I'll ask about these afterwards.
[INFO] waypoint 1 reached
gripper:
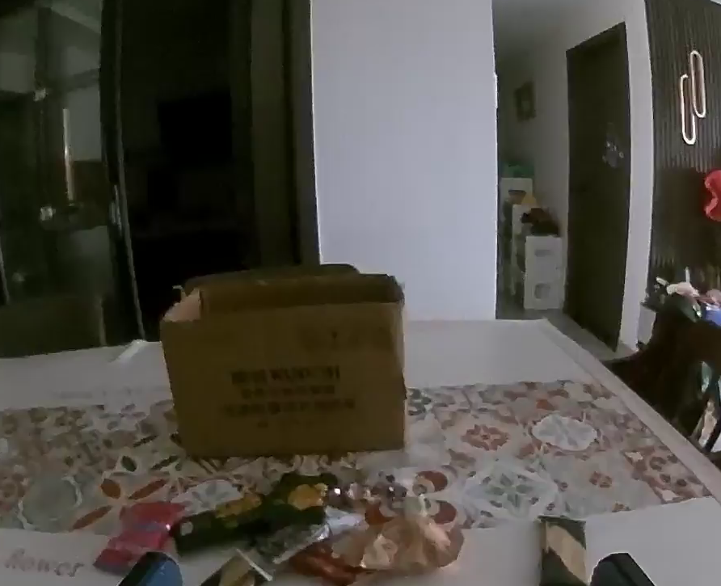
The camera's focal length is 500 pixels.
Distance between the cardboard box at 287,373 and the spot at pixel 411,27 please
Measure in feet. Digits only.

4.8

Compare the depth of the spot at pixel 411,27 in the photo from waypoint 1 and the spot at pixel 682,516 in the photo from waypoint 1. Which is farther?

spot at pixel 411,27 in the photo from waypoint 1

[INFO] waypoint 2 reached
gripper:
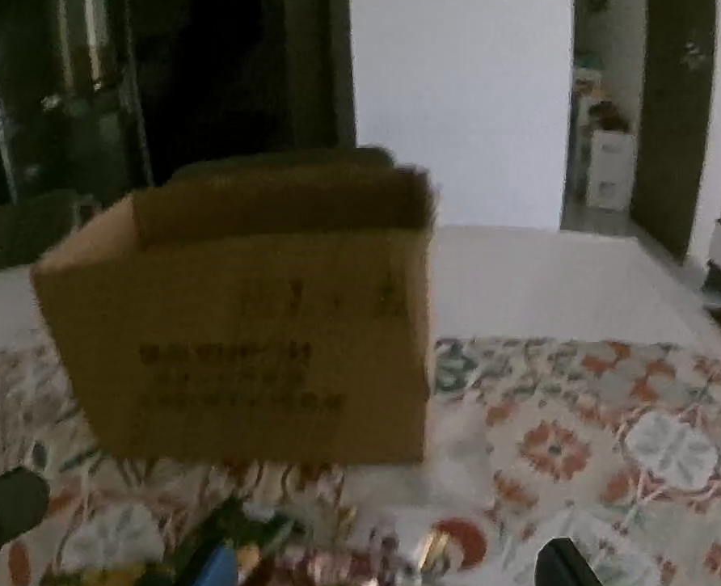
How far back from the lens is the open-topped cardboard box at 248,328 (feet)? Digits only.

0.8

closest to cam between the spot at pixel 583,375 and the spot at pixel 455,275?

spot at pixel 583,375

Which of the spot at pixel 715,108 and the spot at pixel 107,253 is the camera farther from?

spot at pixel 715,108

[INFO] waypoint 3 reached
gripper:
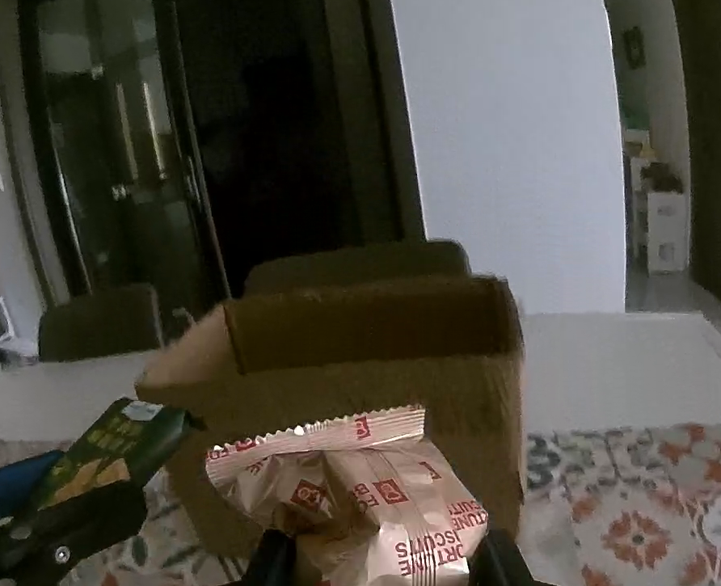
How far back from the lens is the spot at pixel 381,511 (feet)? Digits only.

0.3

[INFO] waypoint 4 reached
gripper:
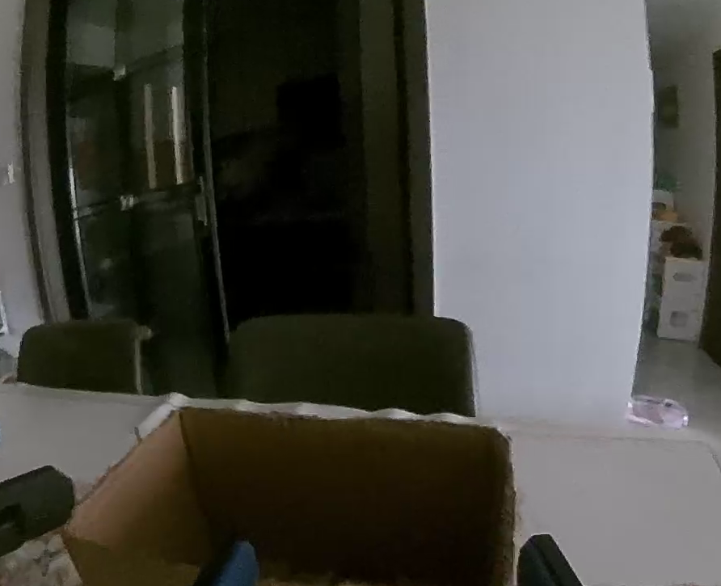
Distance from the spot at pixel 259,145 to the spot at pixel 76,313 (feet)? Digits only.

3.4

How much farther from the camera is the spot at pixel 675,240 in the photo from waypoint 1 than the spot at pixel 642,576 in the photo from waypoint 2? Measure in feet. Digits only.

7.2

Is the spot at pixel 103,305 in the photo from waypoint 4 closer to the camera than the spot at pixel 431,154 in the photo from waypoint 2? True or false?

False

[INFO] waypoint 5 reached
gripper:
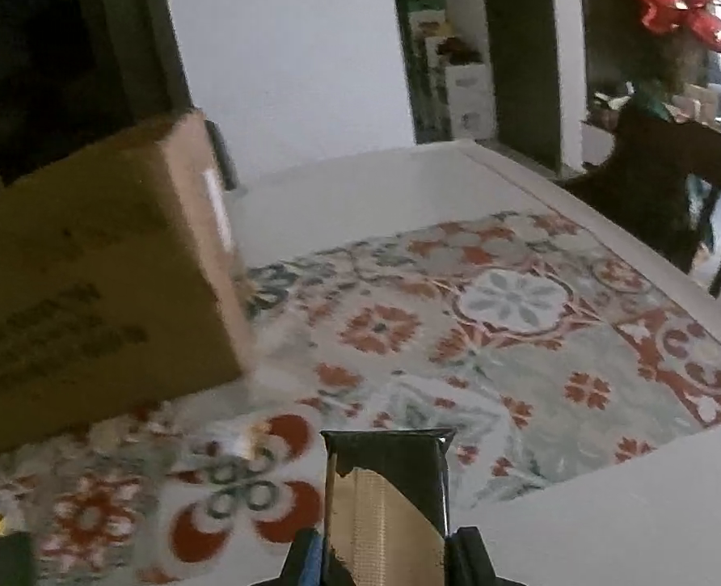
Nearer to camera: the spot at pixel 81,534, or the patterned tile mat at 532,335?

spot at pixel 81,534

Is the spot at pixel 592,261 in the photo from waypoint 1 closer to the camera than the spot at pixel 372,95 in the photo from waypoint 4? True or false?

False

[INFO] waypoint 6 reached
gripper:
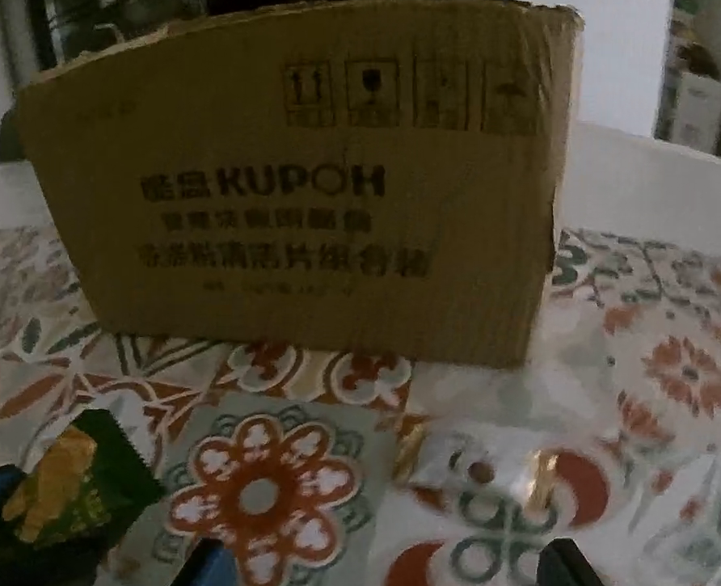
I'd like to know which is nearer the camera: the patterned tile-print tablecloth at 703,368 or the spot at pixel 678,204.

patterned tile-print tablecloth at 703,368

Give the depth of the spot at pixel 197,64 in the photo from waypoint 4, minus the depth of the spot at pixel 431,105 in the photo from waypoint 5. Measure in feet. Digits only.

-6.7

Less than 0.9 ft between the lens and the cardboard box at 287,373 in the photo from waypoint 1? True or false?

False

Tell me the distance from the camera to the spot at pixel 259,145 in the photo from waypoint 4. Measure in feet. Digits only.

5.2

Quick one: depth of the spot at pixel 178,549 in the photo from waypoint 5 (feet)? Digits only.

0.6

